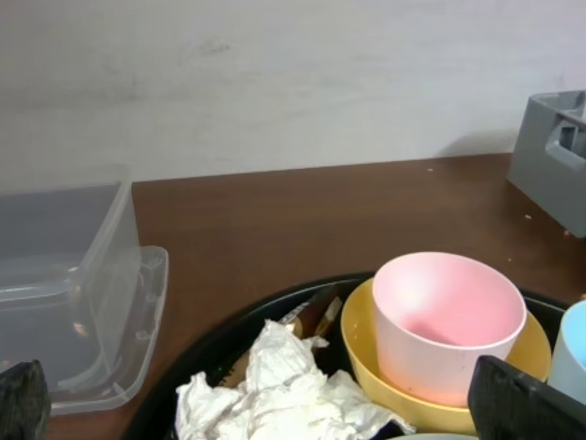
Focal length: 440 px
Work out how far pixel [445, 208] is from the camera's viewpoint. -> 0.515 m
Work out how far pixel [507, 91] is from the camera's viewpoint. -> 0.608 m
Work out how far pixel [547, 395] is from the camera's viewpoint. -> 0.075 m
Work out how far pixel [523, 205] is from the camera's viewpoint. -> 0.516 m
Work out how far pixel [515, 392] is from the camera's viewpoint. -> 0.081 m
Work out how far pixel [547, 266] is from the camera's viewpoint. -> 0.416 m
